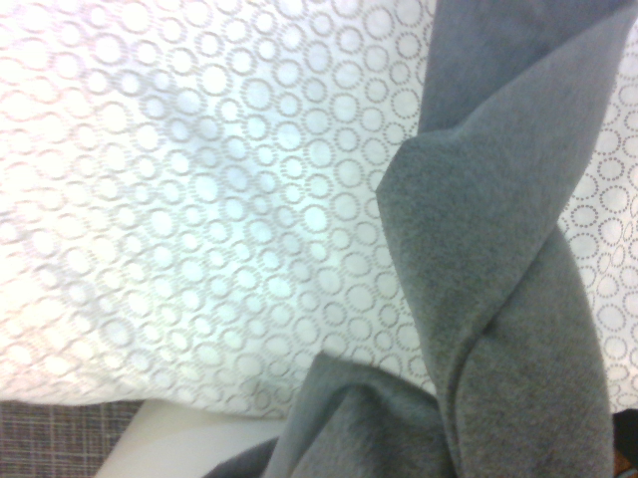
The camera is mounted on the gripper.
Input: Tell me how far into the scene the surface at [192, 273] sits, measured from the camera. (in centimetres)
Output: roughly 30.6 centimetres
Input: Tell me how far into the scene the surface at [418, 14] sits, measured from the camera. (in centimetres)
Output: roughly 28.5 centimetres
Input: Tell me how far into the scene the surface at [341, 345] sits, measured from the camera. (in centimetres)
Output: roughly 31.5 centimetres
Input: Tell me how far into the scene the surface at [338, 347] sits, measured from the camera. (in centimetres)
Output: roughly 31.5 centimetres
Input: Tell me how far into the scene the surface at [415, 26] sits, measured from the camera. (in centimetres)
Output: roughly 28.5 centimetres
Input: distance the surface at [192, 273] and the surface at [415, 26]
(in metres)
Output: roughly 0.162 metres
